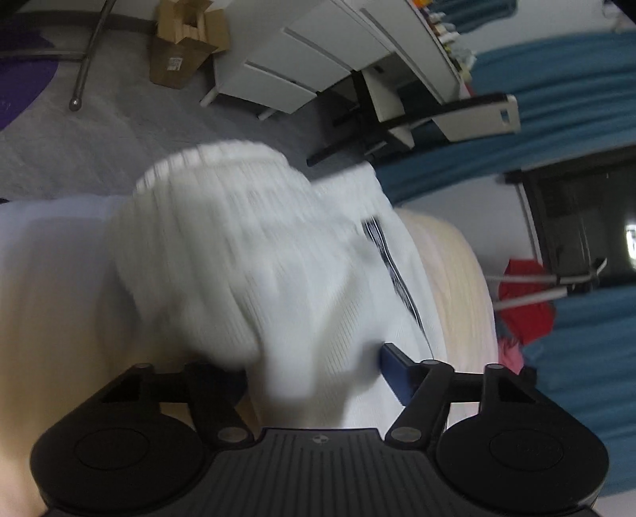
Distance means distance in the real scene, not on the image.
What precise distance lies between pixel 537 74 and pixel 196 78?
192.8cm

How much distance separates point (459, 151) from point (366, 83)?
77.9 centimetres

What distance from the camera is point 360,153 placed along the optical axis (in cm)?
180.6

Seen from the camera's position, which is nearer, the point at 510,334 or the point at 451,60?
the point at 451,60

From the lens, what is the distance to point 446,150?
1.608m

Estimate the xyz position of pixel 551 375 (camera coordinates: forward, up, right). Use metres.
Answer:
(1.435, -0.648, 1.520)

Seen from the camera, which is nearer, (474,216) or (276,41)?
(276,41)

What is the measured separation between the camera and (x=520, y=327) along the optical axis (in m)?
1.264

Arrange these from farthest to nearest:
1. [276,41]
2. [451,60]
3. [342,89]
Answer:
[342,89] → [451,60] → [276,41]

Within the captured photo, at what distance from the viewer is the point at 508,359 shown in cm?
136.3

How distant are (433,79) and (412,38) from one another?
0.326 m

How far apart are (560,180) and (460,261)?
5.451 ft

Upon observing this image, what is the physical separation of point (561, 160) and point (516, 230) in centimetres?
61.0

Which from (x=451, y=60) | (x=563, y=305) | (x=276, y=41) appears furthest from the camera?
(x=563, y=305)

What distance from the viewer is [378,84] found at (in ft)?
4.122

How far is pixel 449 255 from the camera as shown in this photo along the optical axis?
0.478 m

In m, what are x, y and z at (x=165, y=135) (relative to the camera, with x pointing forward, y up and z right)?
(0.838, 0.487, -0.532)

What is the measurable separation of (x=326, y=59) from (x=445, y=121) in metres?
0.547

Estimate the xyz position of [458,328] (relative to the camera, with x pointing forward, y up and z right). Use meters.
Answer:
(0.429, -0.081, 0.217)

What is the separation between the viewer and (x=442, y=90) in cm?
111.0

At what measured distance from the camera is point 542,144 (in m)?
1.238

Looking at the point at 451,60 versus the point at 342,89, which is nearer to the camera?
the point at 451,60

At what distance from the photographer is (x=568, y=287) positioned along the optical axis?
95.0 cm
